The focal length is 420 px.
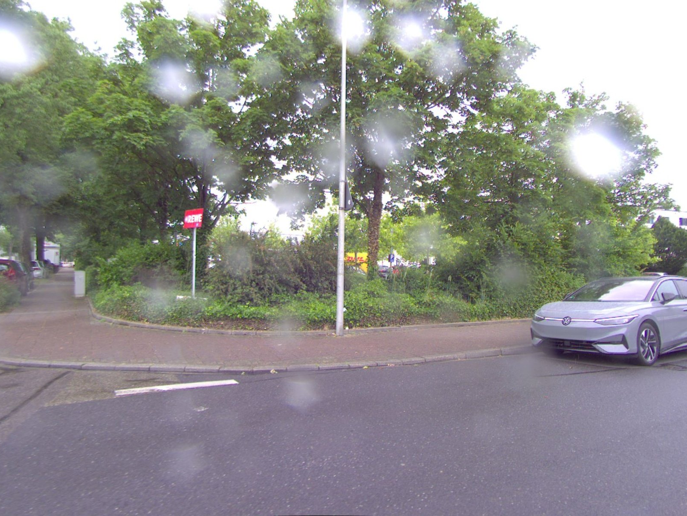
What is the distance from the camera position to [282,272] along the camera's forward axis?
10.5 meters

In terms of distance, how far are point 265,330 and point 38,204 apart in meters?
32.4

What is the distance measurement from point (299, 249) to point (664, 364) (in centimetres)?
794

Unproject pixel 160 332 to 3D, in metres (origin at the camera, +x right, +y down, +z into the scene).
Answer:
(-3.61, 1.41, 8.15)

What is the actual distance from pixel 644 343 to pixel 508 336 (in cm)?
245

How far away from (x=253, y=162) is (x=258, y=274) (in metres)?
4.16

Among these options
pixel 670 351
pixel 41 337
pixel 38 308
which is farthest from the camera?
pixel 38 308

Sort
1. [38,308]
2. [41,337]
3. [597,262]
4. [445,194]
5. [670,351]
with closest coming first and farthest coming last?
1. [41,337]
2. [670,351]
3. [38,308]
4. [445,194]
5. [597,262]

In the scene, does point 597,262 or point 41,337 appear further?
point 597,262

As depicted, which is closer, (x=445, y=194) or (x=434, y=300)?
(x=434, y=300)

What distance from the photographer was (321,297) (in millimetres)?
10836

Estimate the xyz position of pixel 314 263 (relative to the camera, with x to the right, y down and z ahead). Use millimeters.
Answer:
(-778, 151, 11252)

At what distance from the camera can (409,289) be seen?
12.5m

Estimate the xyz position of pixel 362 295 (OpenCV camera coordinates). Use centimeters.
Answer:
(41, 83, 974)

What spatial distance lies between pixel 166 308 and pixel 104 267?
19.6ft

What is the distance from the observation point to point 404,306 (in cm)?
1036

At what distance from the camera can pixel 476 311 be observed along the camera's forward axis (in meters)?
11.7

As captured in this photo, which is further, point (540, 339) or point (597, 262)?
point (597, 262)

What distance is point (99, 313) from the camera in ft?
32.0

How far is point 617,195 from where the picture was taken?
59.0 feet

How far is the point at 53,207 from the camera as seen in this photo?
3664 centimetres

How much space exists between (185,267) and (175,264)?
38 centimetres

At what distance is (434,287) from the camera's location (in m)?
12.7
